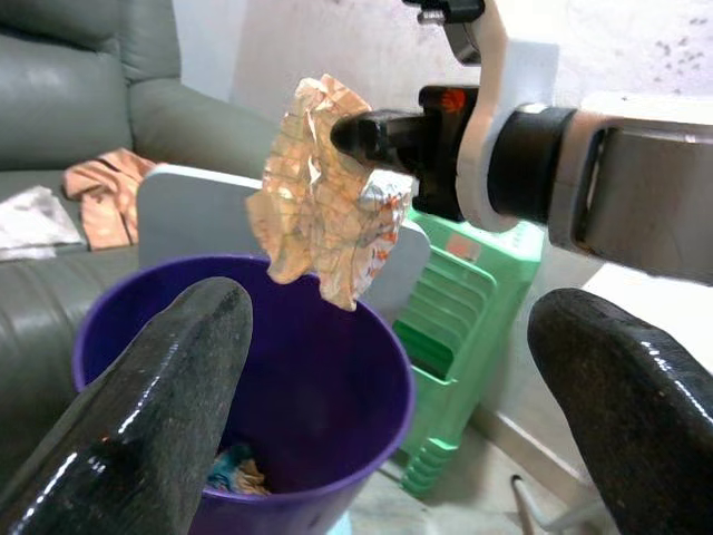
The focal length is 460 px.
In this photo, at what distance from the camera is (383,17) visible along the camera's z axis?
113.3 cm

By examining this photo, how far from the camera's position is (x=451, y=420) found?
872 mm

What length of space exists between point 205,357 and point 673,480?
72mm

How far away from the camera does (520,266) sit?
774 millimetres

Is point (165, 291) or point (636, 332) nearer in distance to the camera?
point (636, 332)

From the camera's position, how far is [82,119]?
2.927ft

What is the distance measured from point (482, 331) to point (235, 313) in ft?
2.562

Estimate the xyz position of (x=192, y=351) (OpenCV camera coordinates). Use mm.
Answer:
(-26, 13, 70)

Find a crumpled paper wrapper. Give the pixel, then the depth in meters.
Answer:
(318,194), 0.275 meters

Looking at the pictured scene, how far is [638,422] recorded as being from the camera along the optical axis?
0.068 meters

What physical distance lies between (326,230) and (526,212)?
12.9cm

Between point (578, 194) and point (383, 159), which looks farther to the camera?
point (383, 159)

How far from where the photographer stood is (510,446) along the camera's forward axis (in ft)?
3.747

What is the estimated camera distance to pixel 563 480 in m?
1.084

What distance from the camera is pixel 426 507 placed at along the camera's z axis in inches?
37.54

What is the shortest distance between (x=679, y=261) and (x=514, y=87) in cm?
8.7

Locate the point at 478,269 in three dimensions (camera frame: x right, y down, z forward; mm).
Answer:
(204, 4, 797)
